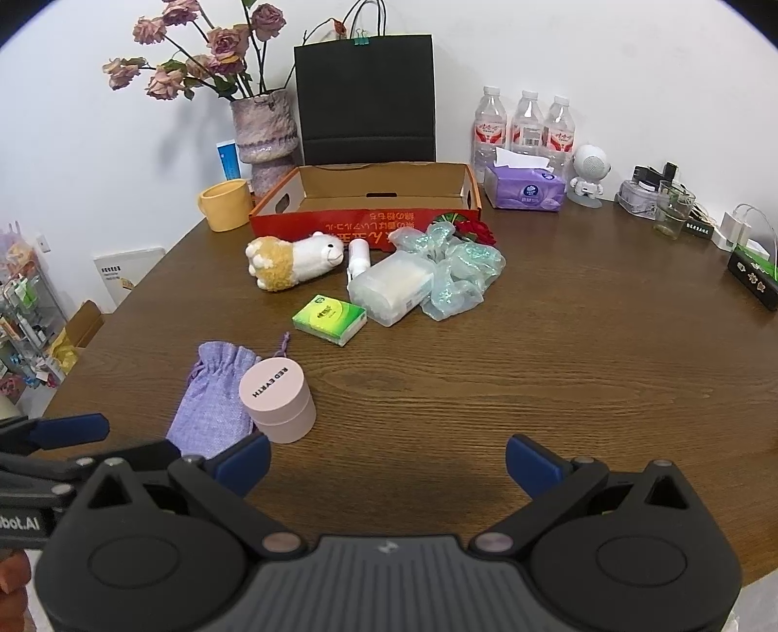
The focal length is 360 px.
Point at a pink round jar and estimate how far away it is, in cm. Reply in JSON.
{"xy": [278, 406], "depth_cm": 26.1}
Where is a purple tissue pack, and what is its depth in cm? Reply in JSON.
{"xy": [527, 189], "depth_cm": 57.3}
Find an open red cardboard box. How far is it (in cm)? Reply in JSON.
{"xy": [365, 221], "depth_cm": 46.9}
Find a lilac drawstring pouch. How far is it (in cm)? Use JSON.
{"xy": [213, 404], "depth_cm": 29.4}
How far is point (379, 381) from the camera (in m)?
0.339
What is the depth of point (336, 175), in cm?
63.6
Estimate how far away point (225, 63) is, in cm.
41.9
